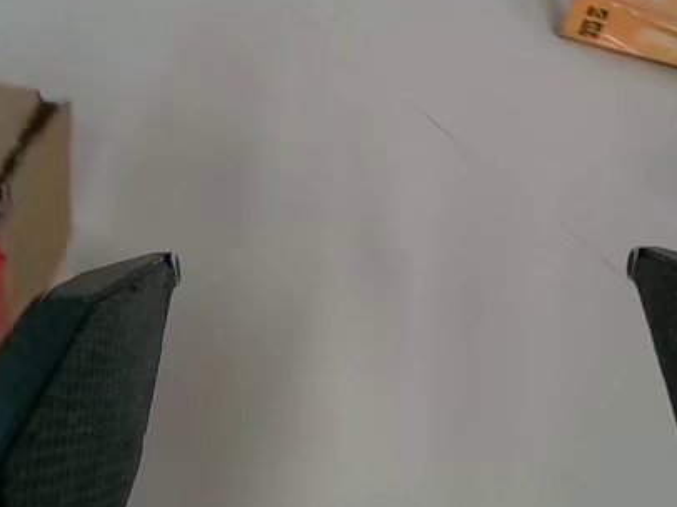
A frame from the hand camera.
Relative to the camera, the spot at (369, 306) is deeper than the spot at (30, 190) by five centimetres.
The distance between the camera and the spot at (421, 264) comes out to twenty-four centimetres.
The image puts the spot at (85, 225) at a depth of twenty-two centimetres.
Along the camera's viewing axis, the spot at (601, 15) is thirty-six centimetres out.
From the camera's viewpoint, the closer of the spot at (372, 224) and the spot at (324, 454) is the spot at (324, 454).
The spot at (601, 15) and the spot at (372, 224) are twenty-one centimetres apart.
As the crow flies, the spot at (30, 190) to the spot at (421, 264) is thirteen centimetres.
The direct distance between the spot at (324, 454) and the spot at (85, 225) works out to eleven centimetres.
